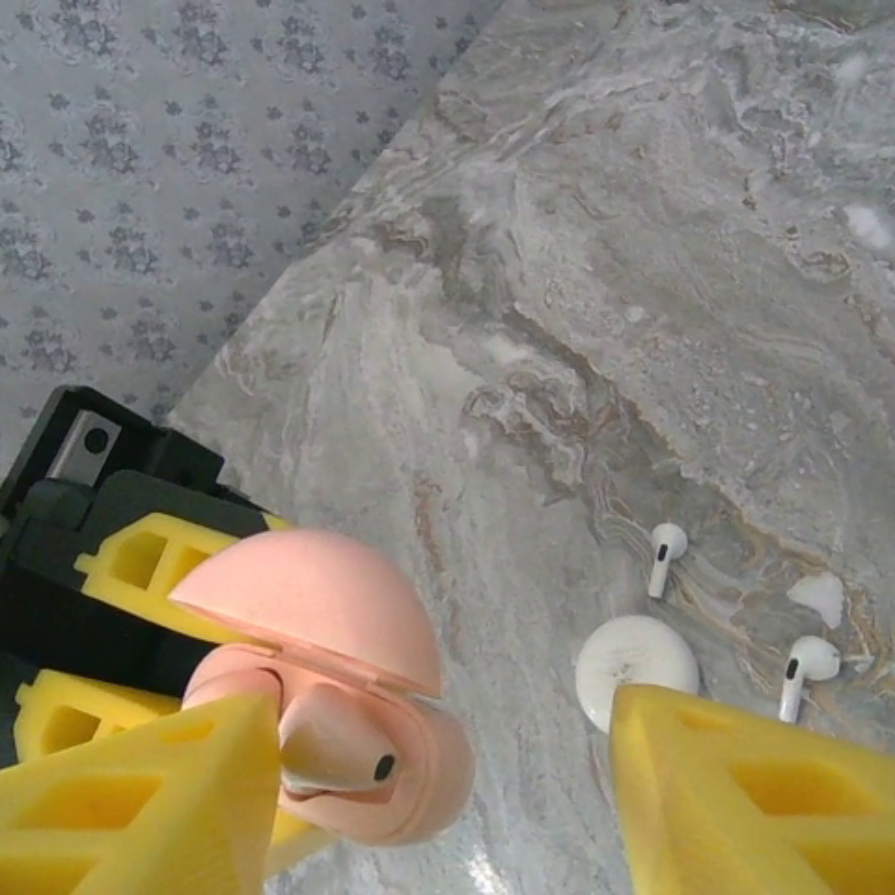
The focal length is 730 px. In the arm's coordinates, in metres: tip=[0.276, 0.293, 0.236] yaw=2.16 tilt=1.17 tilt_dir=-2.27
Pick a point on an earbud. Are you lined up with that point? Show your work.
Earbud: at (334, 737)
Where the gripper would land if it went straight down: (816, 880)
Gap right in the image ≈ -0.016 m
Gap up in the image ≈ 0.000 m
Image right, in the arm's axes = (cos(yaw), sin(yaw)) = (cos(2.16), sin(2.16)) = (-0.556, 0.831)
Image up, in the arm's axes = (-sin(yaw), cos(yaw)) = (-0.831, -0.556)
Move = gap right × image right + gap up × image up = -0.016 × (-0.556, 0.831) + 0.000 × (-0.831, -0.556) = (0.009, -0.013) m
Goal = tip + move = (0.276, 0.293) + (0.009, -0.013) = (0.285, 0.280) m
Length of the move = √(0.009² + (-0.013)²) = 0.016 m
Lined up (within 0.02 m)? 0.016 < 0.02, so yes
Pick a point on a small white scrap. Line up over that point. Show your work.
Small white scrap: at (815, 595)
Where the gripper would land if it went straight down: (816, 880)
Gap right in the image ≈ 0.028 m
Gap up in the image ≈ 0.093 m
Image right, in the arm's axes = (cos(yaw), sin(yaw)) = (cos(2.16), sin(2.16)) = (-0.556, 0.831)
Image up, in the arm's axes = (-sin(yaw), cos(yaw)) = (-0.831, -0.556)
Move = gap right × image right + gap up × image up = 0.028 × (-0.556, 0.831) + 0.093 × (-0.831, -0.556) = (-0.093, -0.028) m
Goal = tip + move = (0.276, 0.293) + (-0.093, -0.028) = (0.183, 0.265) m
Length of the move = √((-0.093)² + (-0.028)²) = 0.097 m
Lined up already (within 0.02 m)? 0.097 ≥ 0.02, so no
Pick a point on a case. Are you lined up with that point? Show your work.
Case: at (446, 765)
Where the gripper would land if it went straight down: (816, 880)
Gap right in the image ≈ -0.007 m
Gap up in the image ≈ -0.002 m
Image right, in the arm's axes = (cos(yaw), sin(yaw)) = (cos(2.16), sin(2.16)) = (-0.556, 0.831)
Image up, in the arm's axes = (-sin(yaw), cos(yaw)) = (-0.831, -0.556)
Move = gap right × image right + gap up × image up = -0.007 × (-0.556, 0.831) + (-0.002) × (-0.831, -0.556) = (0.006, -0.005) m
Goal = tip + move = (0.276, 0.293) + (0.006, -0.005) = (0.282, 0.288) m
Length of the move = √(0.006² + (-0.005)²) = 0.008 m
Lined up (within 0.02 m)? 0.008 < 0.02, so yes
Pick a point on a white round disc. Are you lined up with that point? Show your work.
White round disc: at (636, 668)
Where the gripper would land if it went straight down: (816, 880)
Gap right in the image ≈ -0.041 m
Gap up in the image ≈ 0.074 m
Image right, in the arm's axes = (cos(yaw), sin(yaw)) = (cos(2.16), sin(2.16)) = (-0.556, 0.831)
Image up, in the arm's axes = (-sin(yaw), cos(yaw)) = (-0.831, -0.556)
Move = gap right × image right + gap up × image up = -0.041 × (-0.556, 0.831) + 0.074 × (-0.831, -0.556) = (-0.039, -0.075) m
Goal = tip + move = (0.276, 0.293) + (-0.039, -0.075) = (0.237, 0.218) m
Length of the move = √((-0.039)² + (-0.075)²) = 0.085 m
Lined up (within 0.02 m)? 0.085 ≥ 0.02, so no
